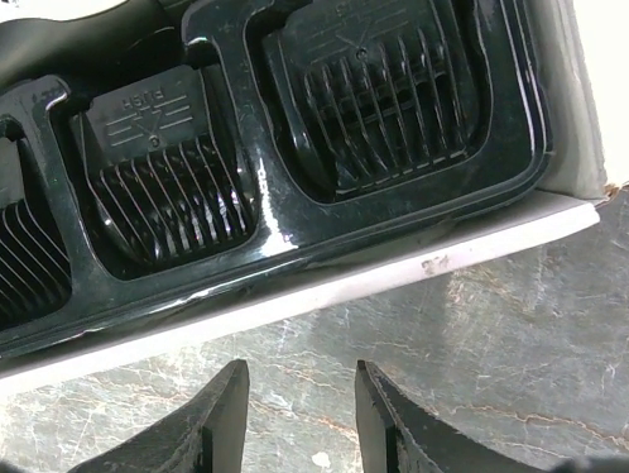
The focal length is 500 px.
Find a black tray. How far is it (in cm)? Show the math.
Pixel: (323, 129)
Opposite edges: (185, 63), (255, 284)
Apparent size = √((255 − 185)² + (284 − 63)²) = 232 px
Actual size ≈ 6.2 cm
Distance from the camera = focal length × actual size / apparent size = 500 × 6.2 / 232 = 13.4 cm
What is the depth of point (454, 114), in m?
0.121
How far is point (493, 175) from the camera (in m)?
0.115
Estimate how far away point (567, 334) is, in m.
0.173
